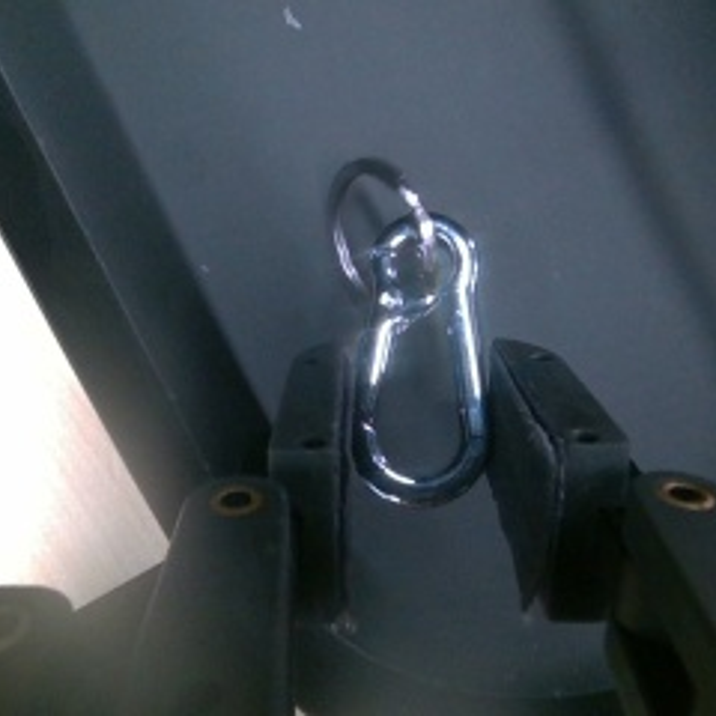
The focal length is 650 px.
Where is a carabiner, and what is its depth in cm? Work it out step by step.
Position in the image: (401, 305)
Edge pixels: (419, 228), (419, 505)
Size in pixels = 505 - 228 = 277 px
Real size ≈ 4.4 cm
Distance = focal length · real size / size in pixels = 650 · 4.4 / 277 = 10.3 cm
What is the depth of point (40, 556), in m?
0.143
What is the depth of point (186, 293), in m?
0.134
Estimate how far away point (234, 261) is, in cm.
13.4
